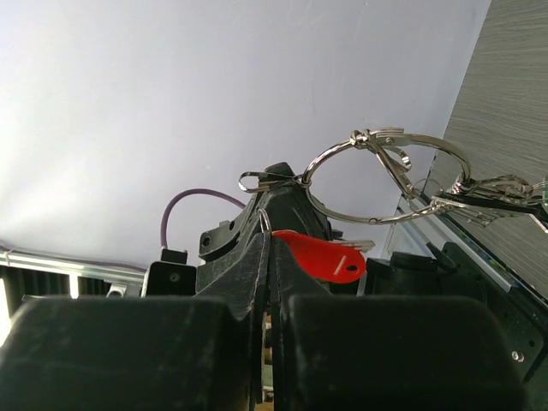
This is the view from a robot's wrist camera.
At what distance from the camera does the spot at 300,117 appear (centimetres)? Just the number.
62.9

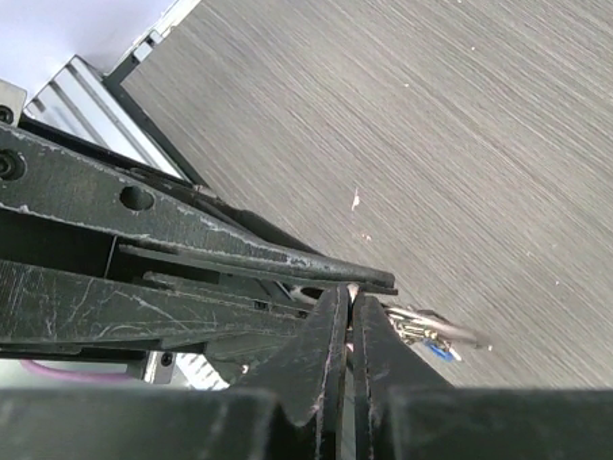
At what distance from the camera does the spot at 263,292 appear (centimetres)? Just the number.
16.7

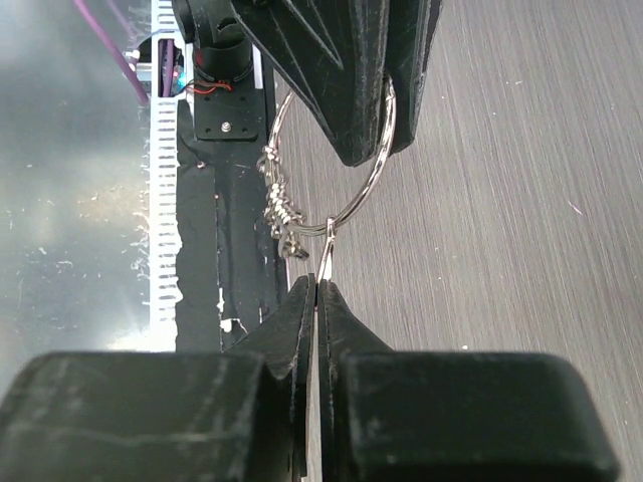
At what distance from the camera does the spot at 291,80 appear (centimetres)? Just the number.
15.4

